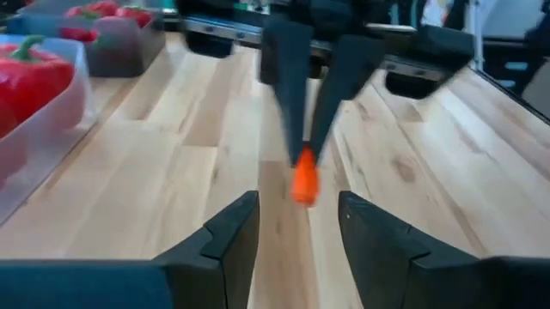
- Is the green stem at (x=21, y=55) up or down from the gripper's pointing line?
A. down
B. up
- B.
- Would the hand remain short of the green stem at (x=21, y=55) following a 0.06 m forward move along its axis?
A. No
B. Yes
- B.
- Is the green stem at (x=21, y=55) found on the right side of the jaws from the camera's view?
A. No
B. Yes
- A.
